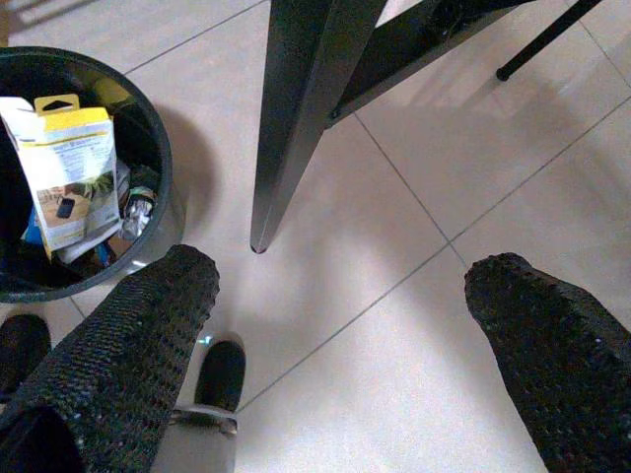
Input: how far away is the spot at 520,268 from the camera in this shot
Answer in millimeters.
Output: Roughly 86 mm
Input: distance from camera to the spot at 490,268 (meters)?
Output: Roughly 0.093 m
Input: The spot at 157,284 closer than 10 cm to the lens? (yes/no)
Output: Yes
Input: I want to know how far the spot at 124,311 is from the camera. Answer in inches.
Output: Roughly 2.6 in
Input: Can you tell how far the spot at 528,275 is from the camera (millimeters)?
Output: Roughly 82 mm
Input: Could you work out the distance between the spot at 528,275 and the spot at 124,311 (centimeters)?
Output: Roughly 7.8 cm
